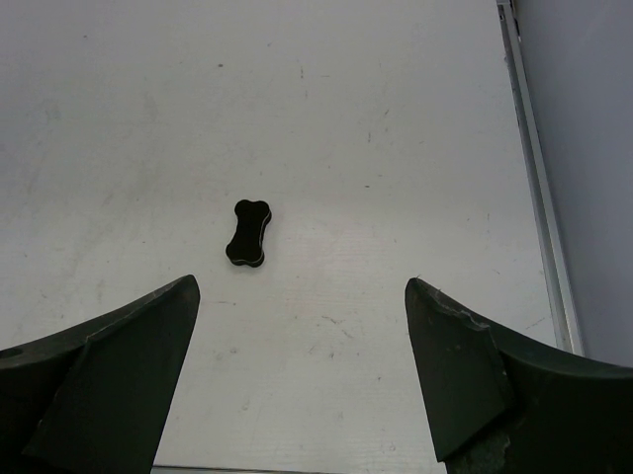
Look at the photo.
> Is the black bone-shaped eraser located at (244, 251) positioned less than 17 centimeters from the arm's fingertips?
no
